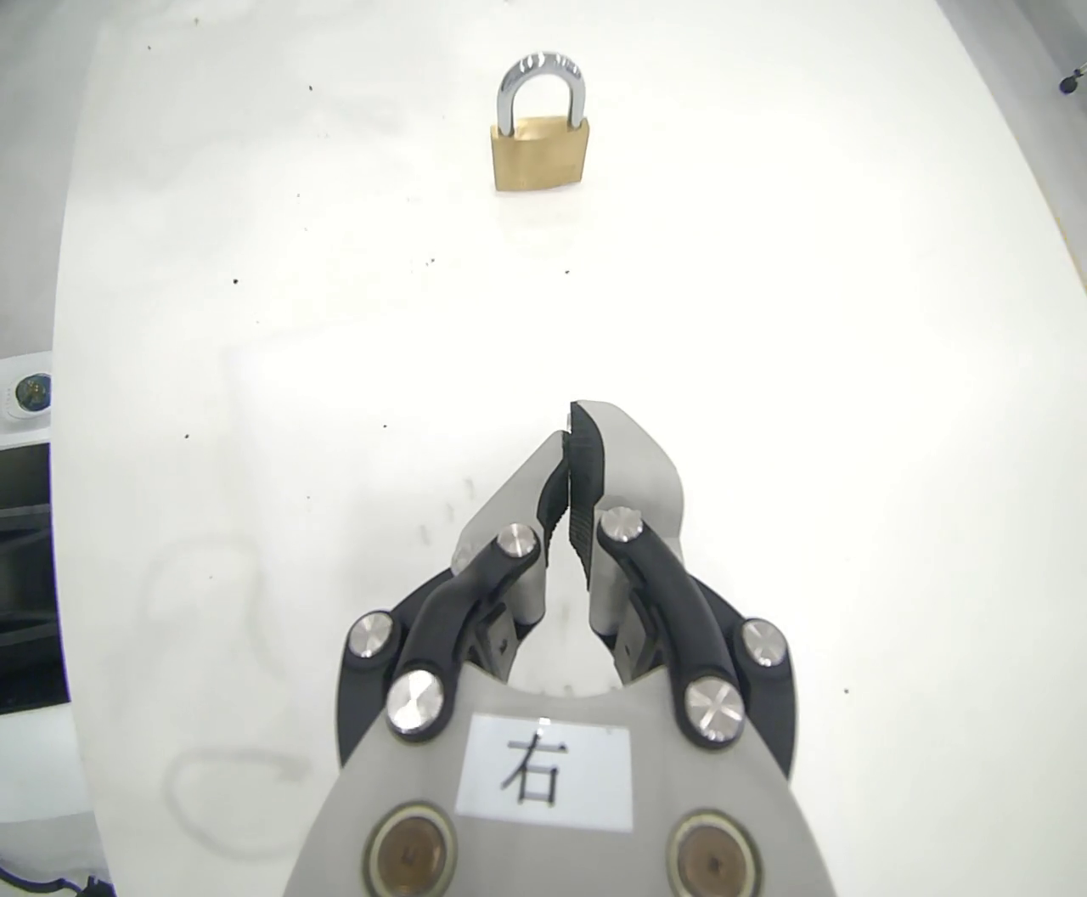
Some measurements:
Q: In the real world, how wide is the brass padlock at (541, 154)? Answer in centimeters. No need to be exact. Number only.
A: 4
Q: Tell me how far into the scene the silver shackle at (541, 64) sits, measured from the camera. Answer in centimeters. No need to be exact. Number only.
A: 15
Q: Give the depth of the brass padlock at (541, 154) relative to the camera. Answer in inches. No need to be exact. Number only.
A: 7
